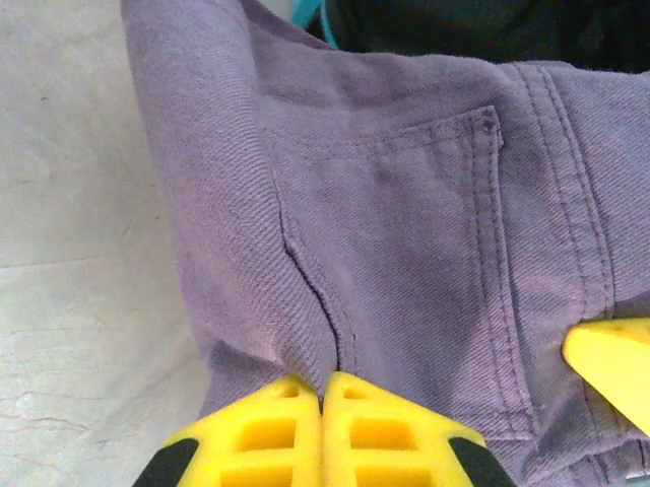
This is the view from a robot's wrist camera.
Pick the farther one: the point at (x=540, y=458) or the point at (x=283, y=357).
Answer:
The point at (x=540, y=458).
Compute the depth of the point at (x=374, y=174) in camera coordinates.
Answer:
15.8cm.
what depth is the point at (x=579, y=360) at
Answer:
13.9cm.
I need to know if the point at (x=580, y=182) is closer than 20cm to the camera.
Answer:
Yes.
